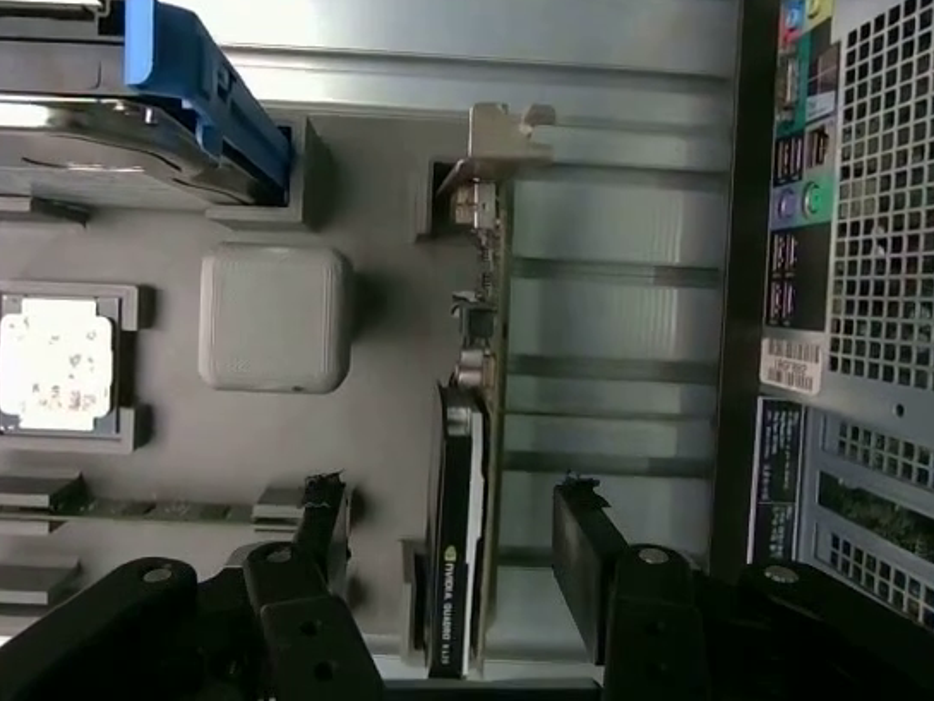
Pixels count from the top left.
Would nudging the square cpu chip near column 53, row 360 rightward in the camera's view give it more room from the plain grey raised block near column 275, row 316?
[1] yes
[2] no

[2]

To push the square cpu chip near column 53, row 360 away from the plain grey raised block near column 275, row 316, which side of the square cpu chip near column 53, row 360 does my hand go on, left or right, from the camera's view?
[1] left
[2] right

[2]

If a torch held at the camera lights two identical objects, which ends up lit more weakly, the gpu or the plain grey raised block near column 275, row 316?
[1] the plain grey raised block
[2] the gpu

[2]

